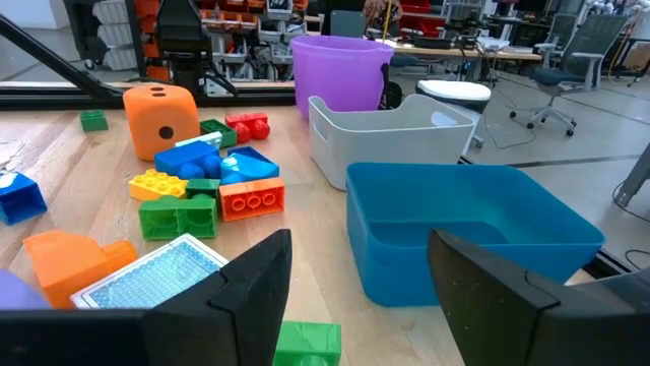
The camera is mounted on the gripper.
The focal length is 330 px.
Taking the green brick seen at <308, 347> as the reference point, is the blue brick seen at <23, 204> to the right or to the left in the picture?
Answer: left
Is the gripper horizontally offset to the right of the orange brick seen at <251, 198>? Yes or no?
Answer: yes
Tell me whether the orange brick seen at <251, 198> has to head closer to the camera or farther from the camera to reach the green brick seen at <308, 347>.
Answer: closer
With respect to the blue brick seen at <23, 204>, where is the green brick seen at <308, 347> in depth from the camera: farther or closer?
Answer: closer
